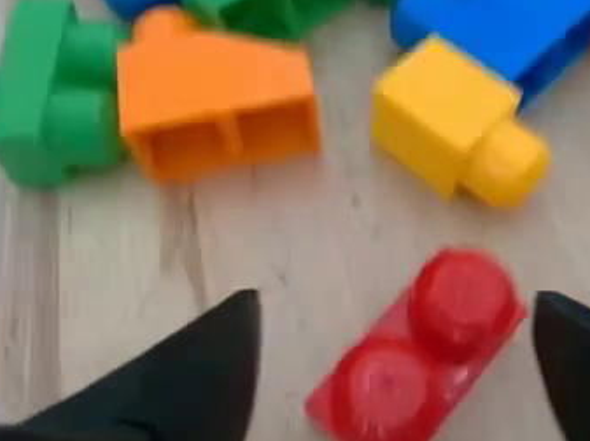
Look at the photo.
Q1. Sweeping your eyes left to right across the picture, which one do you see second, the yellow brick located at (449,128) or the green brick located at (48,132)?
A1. the yellow brick

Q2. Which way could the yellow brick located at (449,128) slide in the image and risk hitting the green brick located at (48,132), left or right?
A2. left

